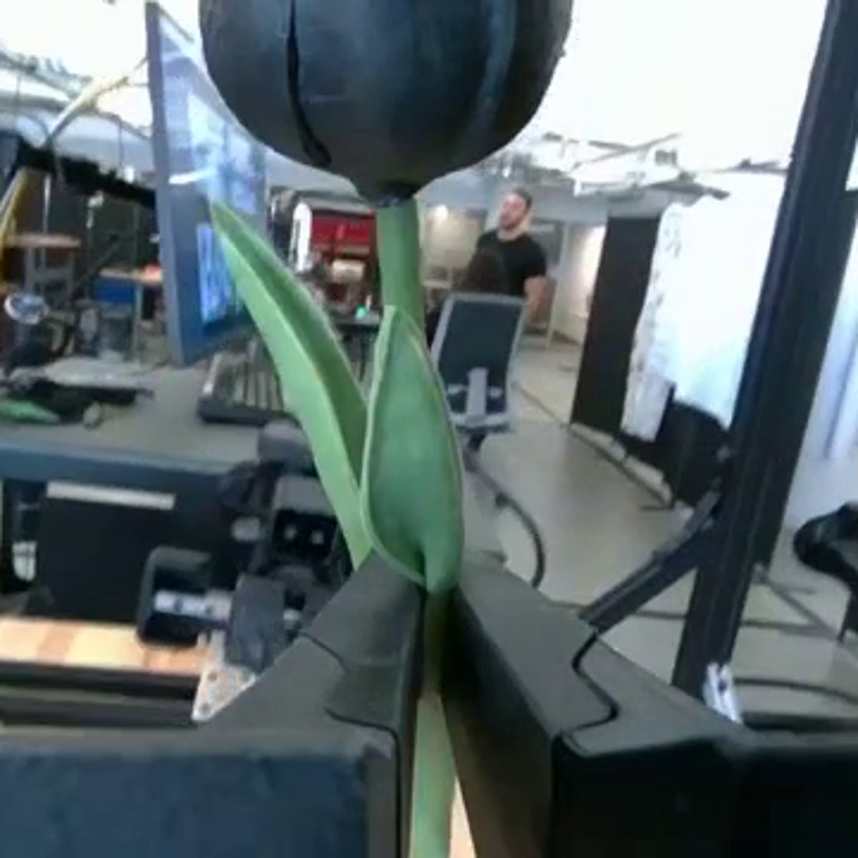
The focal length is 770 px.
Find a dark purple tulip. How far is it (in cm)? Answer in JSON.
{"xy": [384, 86], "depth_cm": 8.5}
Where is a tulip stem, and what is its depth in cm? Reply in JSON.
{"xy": [394, 215], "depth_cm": 10.0}
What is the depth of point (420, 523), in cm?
9.5
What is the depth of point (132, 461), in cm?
95.9
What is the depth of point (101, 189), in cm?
112.1
